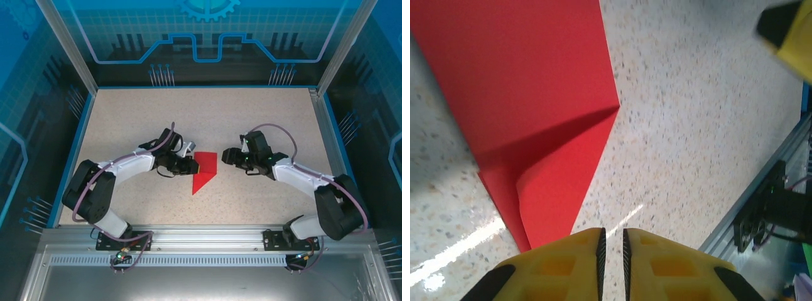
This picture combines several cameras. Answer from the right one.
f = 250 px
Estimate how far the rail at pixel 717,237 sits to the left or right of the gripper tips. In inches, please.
right 5.6
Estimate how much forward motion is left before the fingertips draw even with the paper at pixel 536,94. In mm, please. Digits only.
66
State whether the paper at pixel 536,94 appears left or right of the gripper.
left
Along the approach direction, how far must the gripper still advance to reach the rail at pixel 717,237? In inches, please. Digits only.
7.0
